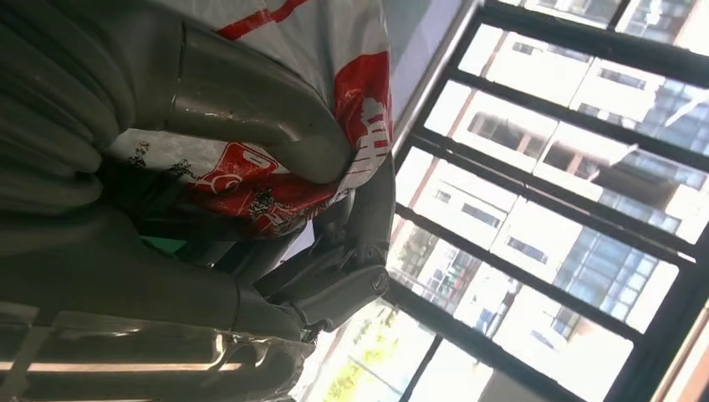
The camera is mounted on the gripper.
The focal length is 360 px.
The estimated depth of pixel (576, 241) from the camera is 2.40 m.
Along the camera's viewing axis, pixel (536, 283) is 2.42 m out.
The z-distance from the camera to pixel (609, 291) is 2.23 m.
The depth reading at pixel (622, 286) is 2.21 m.
